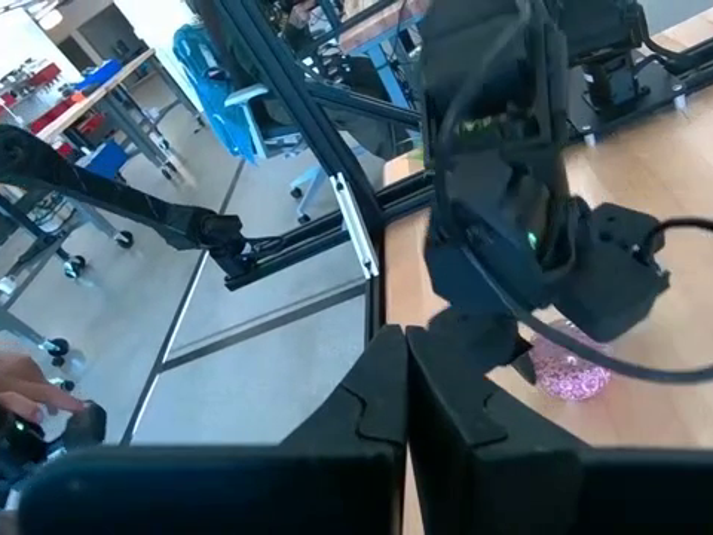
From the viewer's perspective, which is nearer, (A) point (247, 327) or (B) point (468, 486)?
(B) point (468, 486)

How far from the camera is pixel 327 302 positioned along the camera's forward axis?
2.140m

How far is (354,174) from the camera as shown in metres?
0.678

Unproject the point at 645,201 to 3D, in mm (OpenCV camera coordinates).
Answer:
(304, -70, 501)

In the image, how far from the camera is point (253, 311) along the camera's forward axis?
240.7 centimetres

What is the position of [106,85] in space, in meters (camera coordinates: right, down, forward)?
(-2.294, -1.669, 4.409)

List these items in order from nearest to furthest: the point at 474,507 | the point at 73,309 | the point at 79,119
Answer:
the point at 474,507, the point at 73,309, the point at 79,119

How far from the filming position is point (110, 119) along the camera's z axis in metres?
4.446

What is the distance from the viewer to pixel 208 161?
469.0 cm

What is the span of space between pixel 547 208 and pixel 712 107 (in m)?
0.444

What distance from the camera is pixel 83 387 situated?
2.723 metres

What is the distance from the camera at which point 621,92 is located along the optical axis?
59.0cm

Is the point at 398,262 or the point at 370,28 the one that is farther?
the point at 370,28

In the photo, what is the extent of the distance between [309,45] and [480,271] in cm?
189.7

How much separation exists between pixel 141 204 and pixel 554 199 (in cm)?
59.8

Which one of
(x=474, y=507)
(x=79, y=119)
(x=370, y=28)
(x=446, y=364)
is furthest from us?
(x=79, y=119)

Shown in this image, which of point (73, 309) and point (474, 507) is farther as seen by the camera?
point (73, 309)

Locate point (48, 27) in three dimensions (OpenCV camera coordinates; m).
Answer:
(-2.848, -2.218, 4.437)

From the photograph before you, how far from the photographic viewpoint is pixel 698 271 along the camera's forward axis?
1.363ft

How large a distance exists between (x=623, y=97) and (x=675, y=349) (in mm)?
359

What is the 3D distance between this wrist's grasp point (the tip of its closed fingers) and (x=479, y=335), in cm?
23.7

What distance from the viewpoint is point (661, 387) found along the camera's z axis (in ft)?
1.195

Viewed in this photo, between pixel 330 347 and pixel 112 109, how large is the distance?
12.136 feet

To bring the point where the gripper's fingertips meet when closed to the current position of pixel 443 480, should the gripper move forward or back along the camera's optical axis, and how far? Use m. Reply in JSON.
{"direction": "back", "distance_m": 0.034}

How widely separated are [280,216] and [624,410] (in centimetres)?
274.5

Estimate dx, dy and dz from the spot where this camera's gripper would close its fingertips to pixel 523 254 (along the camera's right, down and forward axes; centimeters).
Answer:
(7.2, -2.4, 13.3)

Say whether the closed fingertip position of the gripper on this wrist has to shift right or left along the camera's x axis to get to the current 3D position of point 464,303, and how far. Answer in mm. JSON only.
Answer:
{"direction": "right", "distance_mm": 50}
